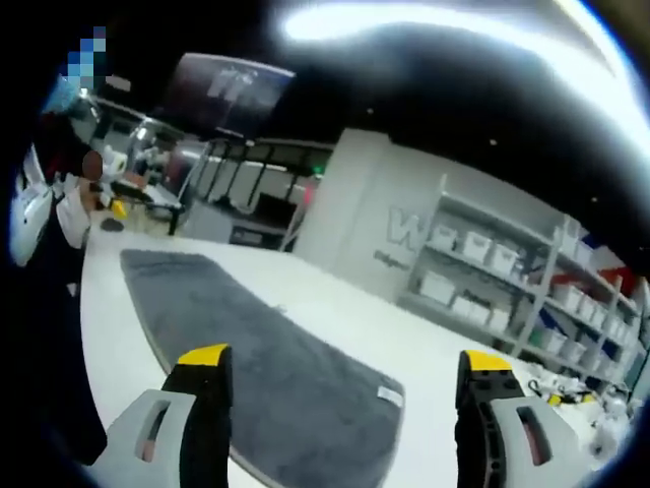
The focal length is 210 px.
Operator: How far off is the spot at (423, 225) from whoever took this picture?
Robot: 265 cm
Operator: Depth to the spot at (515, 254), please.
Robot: 161 cm
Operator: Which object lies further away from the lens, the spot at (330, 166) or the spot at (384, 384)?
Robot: the spot at (330, 166)
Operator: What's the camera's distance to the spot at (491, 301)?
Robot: 218 cm
